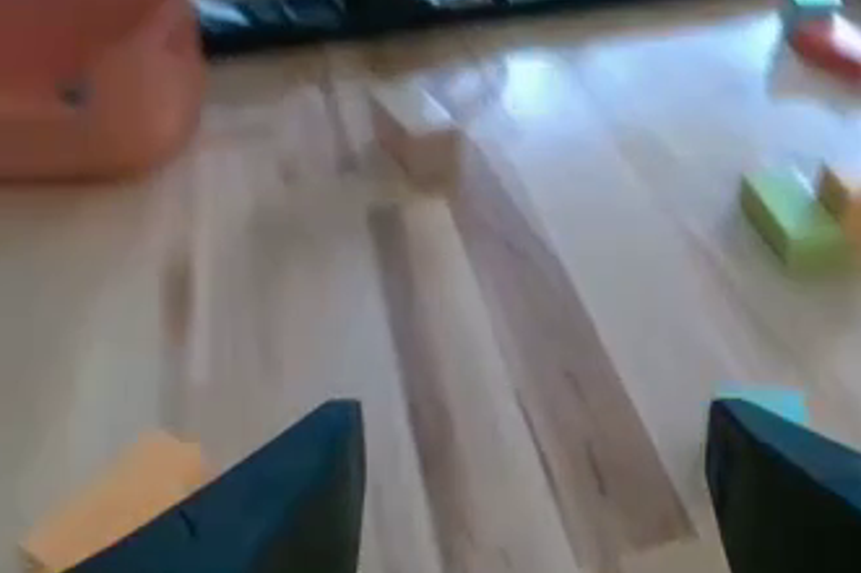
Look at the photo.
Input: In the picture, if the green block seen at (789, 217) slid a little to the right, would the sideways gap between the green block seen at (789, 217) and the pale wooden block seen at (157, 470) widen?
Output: Yes.
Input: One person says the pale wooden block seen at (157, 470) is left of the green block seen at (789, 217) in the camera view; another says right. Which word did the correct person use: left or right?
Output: Left.
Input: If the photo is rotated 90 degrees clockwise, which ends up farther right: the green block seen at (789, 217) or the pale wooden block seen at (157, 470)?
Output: The green block.
